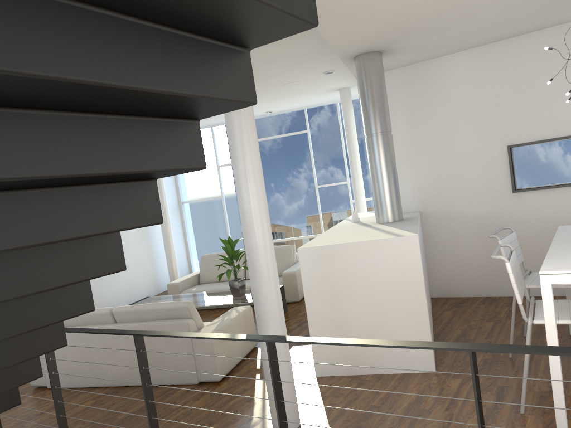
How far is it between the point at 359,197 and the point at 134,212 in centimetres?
490

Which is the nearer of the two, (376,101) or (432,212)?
(376,101)

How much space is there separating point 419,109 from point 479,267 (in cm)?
155

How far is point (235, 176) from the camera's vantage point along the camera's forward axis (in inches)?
97.0

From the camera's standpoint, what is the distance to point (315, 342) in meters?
1.63

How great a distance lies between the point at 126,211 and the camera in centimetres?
169

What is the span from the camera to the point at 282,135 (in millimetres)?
7613

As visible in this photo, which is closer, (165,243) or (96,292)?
(96,292)

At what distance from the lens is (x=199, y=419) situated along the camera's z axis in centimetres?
282

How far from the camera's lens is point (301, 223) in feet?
25.3

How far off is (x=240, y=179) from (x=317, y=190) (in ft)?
17.0

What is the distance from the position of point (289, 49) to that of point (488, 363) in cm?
289

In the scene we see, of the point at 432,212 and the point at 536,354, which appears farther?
the point at 432,212

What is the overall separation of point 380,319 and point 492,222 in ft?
6.32

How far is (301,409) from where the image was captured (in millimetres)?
2756

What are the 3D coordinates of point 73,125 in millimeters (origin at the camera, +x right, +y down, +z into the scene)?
(-543, -261, 1264)

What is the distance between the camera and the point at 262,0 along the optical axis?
3.81 feet

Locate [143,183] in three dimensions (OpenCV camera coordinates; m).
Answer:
(-0.51, -0.16, 1.76)

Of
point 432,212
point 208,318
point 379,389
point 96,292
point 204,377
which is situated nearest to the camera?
point 379,389

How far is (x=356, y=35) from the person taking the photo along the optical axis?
3390 mm

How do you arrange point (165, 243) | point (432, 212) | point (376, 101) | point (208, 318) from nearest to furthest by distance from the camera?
point (376, 101)
point (432, 212)
point (208, 318)
point (165, 243)

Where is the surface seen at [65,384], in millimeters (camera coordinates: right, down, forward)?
(-1639, 1173, 3684)

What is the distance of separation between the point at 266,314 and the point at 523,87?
308cm
